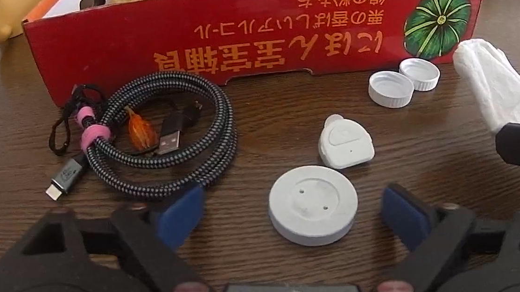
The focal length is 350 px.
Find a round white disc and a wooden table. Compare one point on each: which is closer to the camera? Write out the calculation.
Round white disc: at (314, 206), depth ≈ 15.2 cm
Wooden table: at (459, 119), depth ≈ 21.2 cm
Compare the depths: 15.2 < 21.2
Closer to the camera: round white disc
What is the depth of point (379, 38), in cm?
23.5
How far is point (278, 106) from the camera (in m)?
0.221
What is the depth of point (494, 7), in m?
0.385
